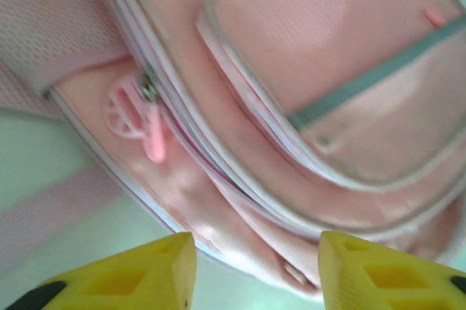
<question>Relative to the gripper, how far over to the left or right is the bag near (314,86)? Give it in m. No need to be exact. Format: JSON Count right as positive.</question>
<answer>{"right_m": 0.03}</answer>
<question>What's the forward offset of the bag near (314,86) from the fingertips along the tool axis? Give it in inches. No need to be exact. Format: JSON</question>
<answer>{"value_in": 3}</answer>
